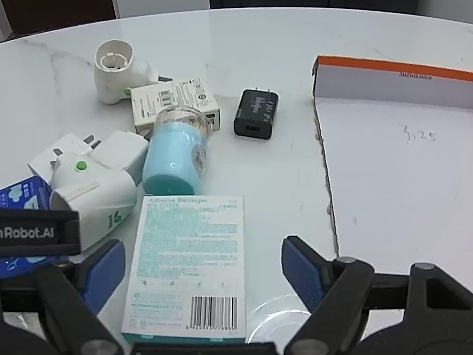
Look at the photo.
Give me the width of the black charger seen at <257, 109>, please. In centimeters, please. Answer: 3.3 cm.
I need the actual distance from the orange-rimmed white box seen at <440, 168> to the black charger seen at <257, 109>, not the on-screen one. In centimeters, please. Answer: 18.0 cm.
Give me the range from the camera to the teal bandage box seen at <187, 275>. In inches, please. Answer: 8.2 in.
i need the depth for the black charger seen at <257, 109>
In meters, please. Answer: 0.321 m.
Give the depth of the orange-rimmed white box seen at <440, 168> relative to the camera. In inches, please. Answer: 11.0 in.
